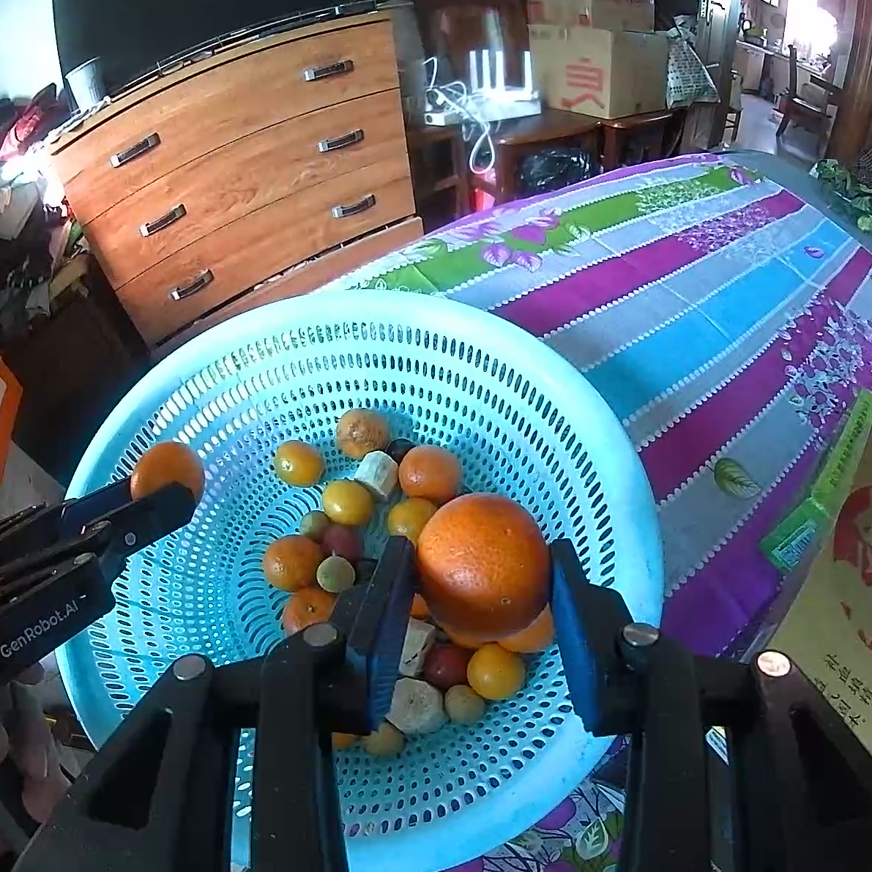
When the larger dimpled orange seen at (483, 562) and the striped floral tablecloth seen at (739, 301) are compared by camera distance, the farther is the striped floral tablecloth.
To grasp the larger dimpled orange seen at (483, 562), the gripper must open about 3.4 cm.
Going straight from the striped floral tablecloth seen at (739, 301) to the larger dimpled orange seen at (483, 562) covers 51.4 cm.
